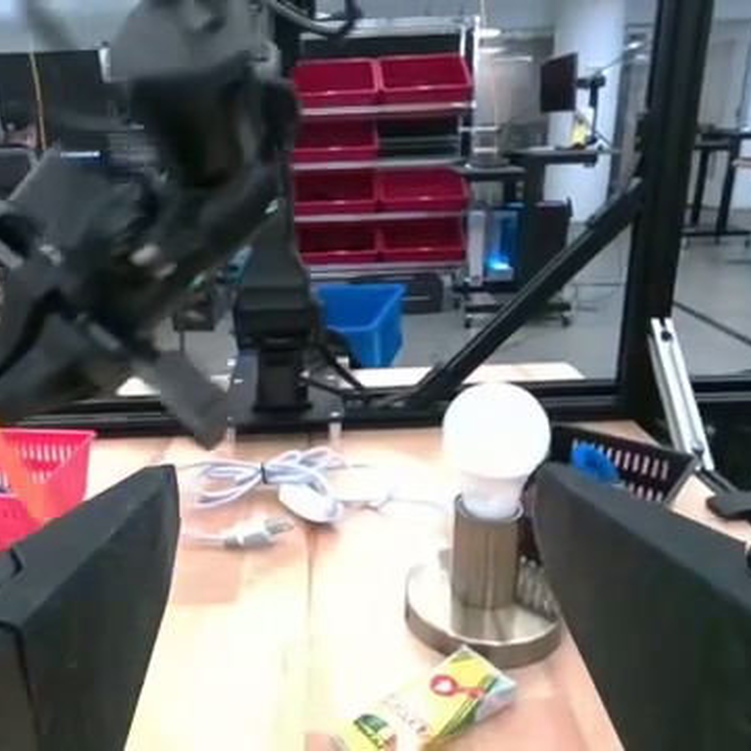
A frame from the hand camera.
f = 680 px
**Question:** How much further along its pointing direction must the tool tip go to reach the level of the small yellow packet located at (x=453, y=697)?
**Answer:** 6.6 inches

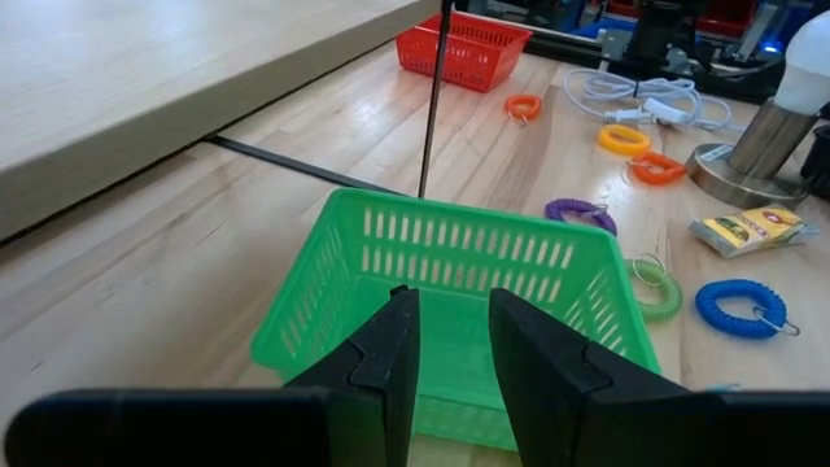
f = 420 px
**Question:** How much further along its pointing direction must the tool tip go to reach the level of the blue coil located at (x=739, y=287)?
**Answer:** 6.1 inches

